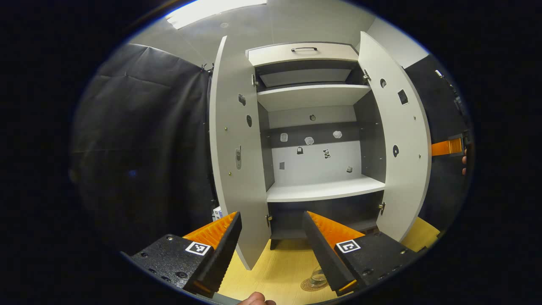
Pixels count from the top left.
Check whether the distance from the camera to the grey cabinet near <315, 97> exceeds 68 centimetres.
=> no
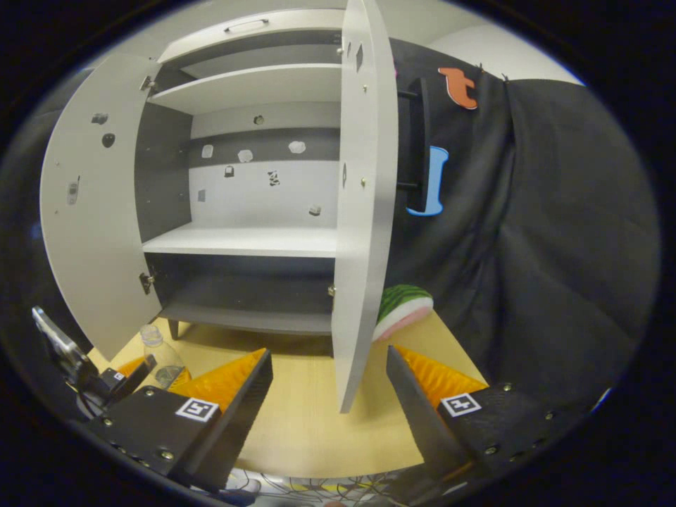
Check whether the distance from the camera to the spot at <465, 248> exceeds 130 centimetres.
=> no
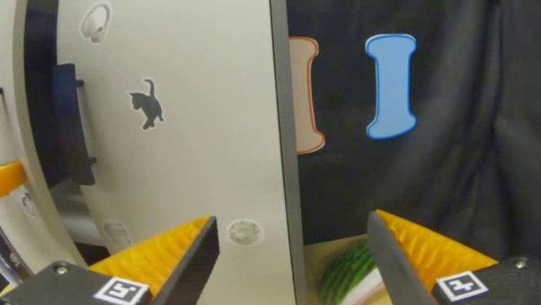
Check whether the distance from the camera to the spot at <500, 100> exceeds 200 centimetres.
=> no
